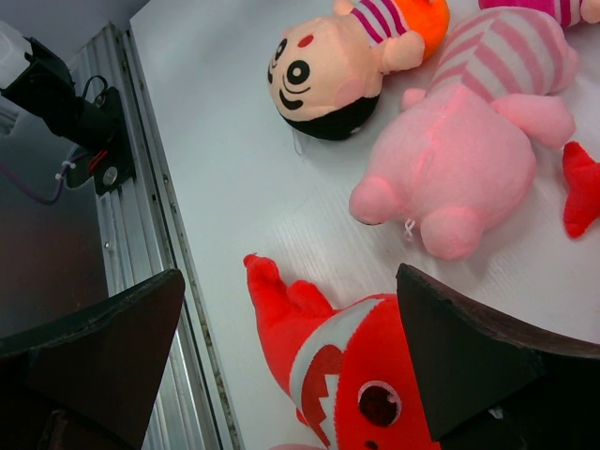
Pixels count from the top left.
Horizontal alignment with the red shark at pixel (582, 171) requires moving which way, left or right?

right

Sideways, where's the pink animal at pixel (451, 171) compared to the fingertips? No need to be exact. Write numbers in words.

ten centimetres right

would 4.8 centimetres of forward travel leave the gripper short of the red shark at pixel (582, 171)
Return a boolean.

true

